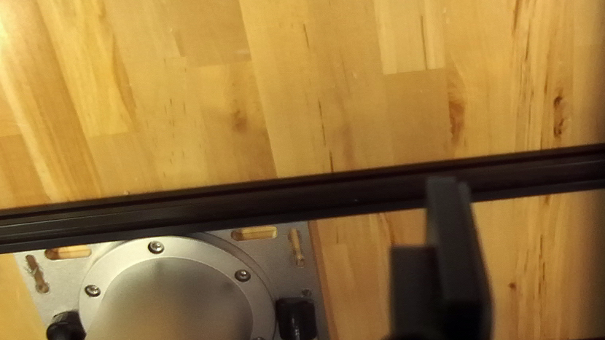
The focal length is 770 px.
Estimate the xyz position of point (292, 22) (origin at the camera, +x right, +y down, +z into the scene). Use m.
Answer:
(-0.004, -0.079, 0.425)

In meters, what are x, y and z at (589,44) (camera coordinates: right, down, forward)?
(0.158, -0.069, 0.420)

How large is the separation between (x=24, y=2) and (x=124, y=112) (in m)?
0.076

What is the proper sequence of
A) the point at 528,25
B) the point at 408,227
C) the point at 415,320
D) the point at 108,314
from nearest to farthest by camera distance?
the point at 415,320 < the point at 528,25 < the point at 108,314 < the point at 408,227

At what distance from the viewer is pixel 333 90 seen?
0.443 m

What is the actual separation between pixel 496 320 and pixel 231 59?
24.9cm

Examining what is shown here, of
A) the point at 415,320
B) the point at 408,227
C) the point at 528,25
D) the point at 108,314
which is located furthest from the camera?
the point at 408,227

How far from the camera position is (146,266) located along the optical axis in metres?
0.477

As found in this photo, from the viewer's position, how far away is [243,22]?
0.427 m

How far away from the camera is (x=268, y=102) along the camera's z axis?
0.448 meters

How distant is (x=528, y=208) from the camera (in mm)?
471

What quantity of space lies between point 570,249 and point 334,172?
0.529 ft

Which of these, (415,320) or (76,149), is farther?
(76,149)

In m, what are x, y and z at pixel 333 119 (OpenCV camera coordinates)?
(0.019, -0.029, 0.451)

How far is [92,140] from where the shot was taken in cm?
46.7

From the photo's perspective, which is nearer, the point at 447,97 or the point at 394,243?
the point at 447,97

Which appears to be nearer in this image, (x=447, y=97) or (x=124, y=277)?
(x=447, y=97)

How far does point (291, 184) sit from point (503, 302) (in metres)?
0.166

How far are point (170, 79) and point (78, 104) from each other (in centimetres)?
5.6

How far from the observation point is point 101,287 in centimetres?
50.6

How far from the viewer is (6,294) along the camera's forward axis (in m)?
0.522

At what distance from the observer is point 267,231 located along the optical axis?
19.17 inches
